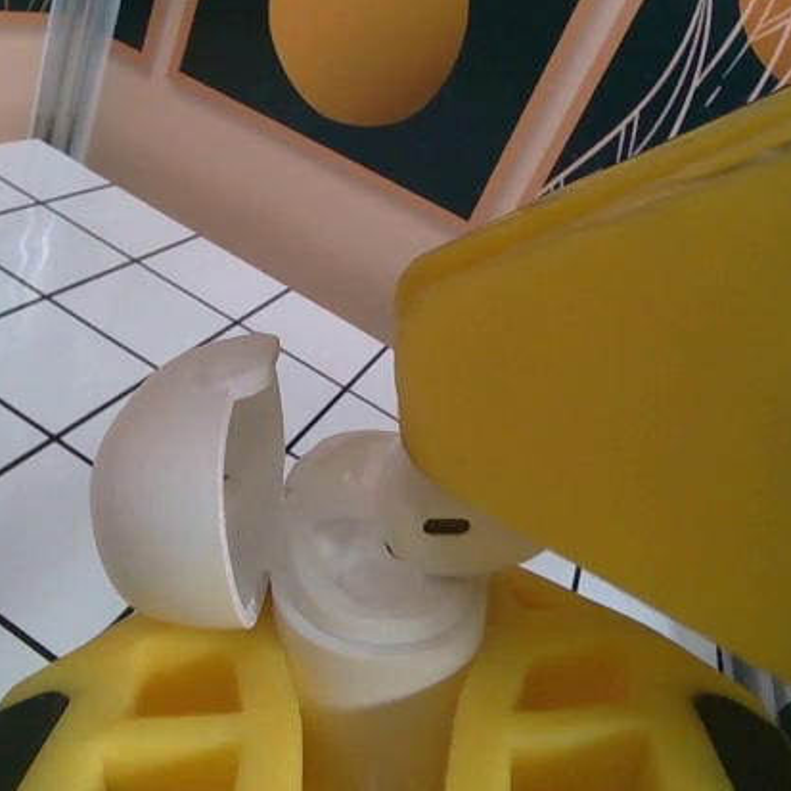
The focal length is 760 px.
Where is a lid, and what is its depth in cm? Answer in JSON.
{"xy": [188, 466], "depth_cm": 6.4}
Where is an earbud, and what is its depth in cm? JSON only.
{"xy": [439, 533], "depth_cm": 6.9}
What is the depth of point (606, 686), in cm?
6.9
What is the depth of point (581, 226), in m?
0.049
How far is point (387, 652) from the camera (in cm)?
6.4
